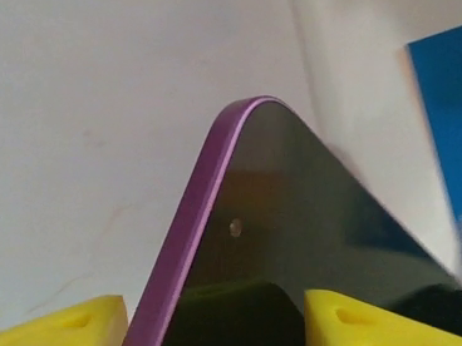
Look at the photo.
[request] alignment move for the phone at (274, 223) (centimetres)?
[reply] Roughly 1.2 centimeters right and 1.7 centimeters up.
[request] How far forward must the end effector still travel before its fingertips draw level with the phone at (274, 223) (centimetres)?
[reply] About 0.7 centimeters along the axis.
